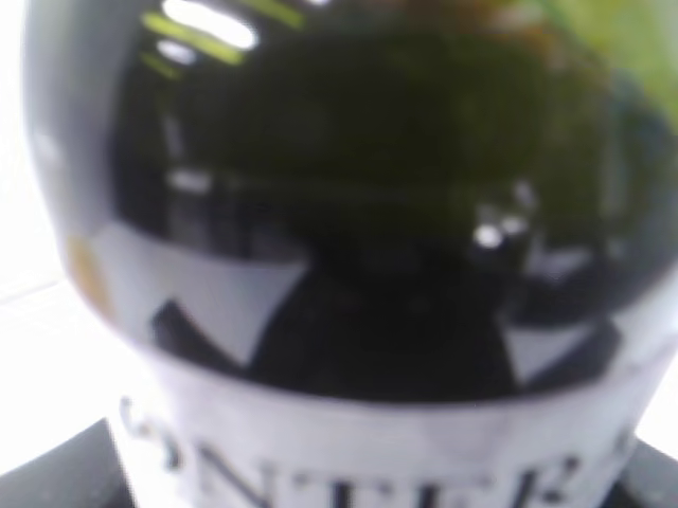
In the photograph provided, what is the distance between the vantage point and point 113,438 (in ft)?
0.256

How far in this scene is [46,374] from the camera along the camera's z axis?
0.257 meters

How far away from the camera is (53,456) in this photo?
0.240ft

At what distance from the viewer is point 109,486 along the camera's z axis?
66mm

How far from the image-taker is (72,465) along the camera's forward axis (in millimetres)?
70

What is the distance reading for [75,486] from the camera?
0.064 meters

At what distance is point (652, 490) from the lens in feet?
0.211

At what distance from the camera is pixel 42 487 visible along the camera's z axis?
6.4 centimetres

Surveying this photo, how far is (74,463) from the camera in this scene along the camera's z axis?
2.78 inches
